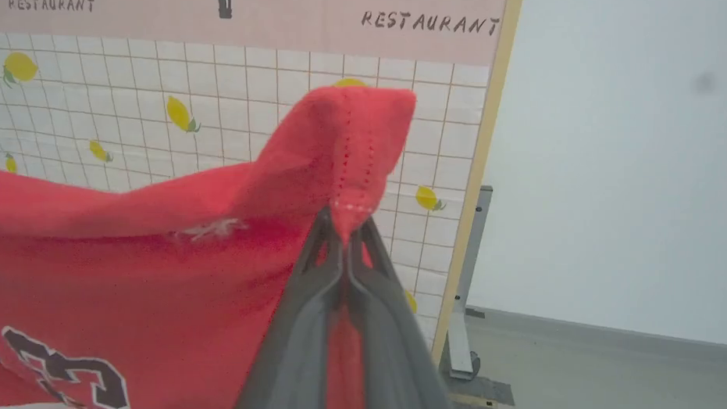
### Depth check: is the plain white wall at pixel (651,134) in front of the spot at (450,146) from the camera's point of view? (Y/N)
N.

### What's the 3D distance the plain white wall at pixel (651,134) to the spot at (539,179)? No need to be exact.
17 centimetres.

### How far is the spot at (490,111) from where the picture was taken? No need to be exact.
47 centimetres.

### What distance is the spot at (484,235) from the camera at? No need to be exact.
73 centimetres.

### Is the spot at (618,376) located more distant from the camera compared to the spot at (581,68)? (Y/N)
Y.

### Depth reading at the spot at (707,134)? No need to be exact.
60 centimetres.

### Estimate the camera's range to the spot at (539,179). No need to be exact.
67 centimetres.

